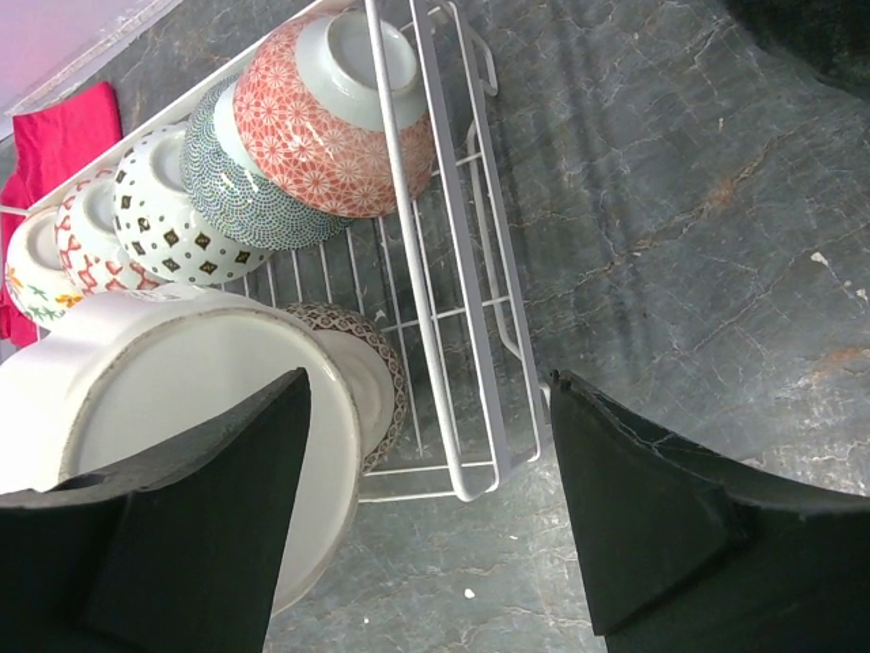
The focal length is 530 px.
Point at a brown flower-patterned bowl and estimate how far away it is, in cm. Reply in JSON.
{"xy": [367, 359], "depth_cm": 28.0}
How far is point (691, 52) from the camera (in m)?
0.286
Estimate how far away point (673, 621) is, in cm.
7.8
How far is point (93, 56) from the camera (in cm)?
58.0
